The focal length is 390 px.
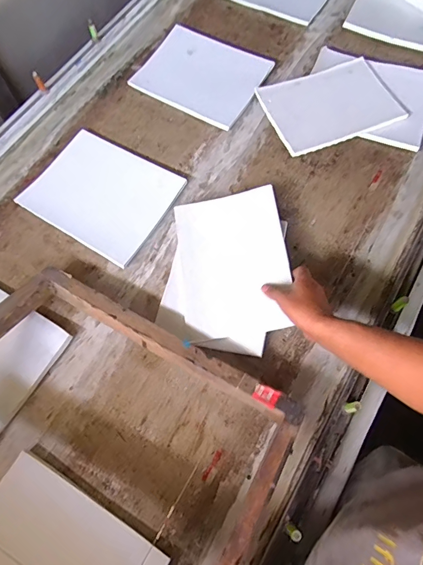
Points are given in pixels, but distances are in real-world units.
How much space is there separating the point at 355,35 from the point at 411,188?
0.411m

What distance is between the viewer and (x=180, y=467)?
0.596 meters

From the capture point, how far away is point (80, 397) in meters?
0.634

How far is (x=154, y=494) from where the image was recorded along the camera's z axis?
0.583 metres

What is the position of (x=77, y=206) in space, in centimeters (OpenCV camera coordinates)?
(-26.2, -14.8, 75.0)

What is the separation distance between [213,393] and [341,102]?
659mm

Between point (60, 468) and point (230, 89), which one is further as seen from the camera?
point (230, 89)

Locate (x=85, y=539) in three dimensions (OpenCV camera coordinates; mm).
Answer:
(-166, 337, 506)

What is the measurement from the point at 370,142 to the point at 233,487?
695mm

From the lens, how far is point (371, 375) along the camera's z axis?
506 millimetres

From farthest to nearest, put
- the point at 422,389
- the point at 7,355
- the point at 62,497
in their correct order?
the point at 7,355
the point at 62,497
the point at 422,389

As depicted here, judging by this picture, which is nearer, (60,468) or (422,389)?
(422,389)

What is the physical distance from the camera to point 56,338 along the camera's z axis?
0.658m

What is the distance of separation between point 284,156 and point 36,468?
704 mm

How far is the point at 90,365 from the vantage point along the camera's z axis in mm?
654

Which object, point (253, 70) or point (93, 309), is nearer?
point (93, 309)

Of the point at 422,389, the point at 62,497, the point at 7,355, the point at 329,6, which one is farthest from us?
the point at 329,6

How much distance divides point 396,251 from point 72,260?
605mm

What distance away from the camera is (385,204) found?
2.454ft

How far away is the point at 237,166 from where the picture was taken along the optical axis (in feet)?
2.619

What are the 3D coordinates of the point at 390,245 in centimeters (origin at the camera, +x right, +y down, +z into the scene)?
(33.8, -7.0, 72.7)

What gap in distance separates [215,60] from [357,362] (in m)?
0.732

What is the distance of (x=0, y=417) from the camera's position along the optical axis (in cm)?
61.3
